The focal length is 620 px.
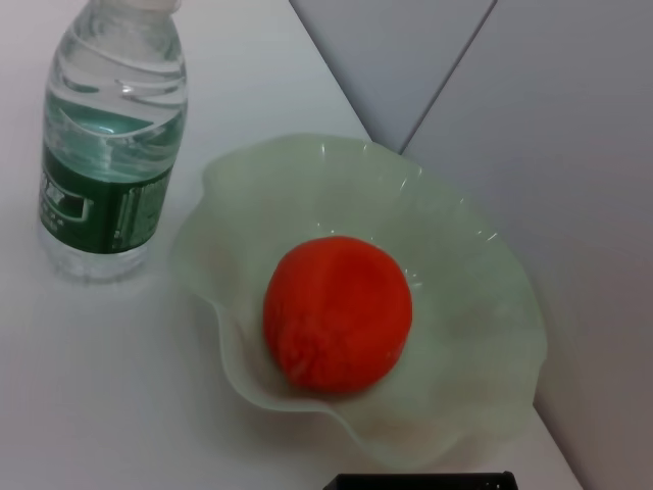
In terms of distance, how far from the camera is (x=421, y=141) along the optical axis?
0.479 m

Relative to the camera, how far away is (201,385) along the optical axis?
32.1cm

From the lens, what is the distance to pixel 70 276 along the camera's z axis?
0.332m

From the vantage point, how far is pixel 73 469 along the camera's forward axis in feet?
0.899

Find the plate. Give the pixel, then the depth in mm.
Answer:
[463,266], 399 mm

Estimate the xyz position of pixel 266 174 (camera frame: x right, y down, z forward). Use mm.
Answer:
(-40, -44, 371)

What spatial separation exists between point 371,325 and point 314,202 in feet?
0.372

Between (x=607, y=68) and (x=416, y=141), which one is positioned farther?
(x=416, y=141)

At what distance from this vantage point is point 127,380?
1.012 feet

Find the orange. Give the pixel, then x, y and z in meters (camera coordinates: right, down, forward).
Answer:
(339, 312), at (0.003, 0.033, 0.307)

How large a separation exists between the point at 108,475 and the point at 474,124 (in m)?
0.314

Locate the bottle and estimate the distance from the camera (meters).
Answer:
(110, 142), 0.264 meters

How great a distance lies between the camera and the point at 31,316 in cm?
31.0

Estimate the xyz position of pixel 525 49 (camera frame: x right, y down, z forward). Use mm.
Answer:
(121, -123, 390)

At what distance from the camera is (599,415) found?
1.201ft

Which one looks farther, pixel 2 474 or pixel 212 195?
pixel 212 195

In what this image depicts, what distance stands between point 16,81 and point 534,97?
0.332 metres

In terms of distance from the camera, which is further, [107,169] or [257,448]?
[257,448]

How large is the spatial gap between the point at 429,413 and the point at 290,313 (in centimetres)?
10.6

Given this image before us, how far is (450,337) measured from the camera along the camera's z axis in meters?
0.387
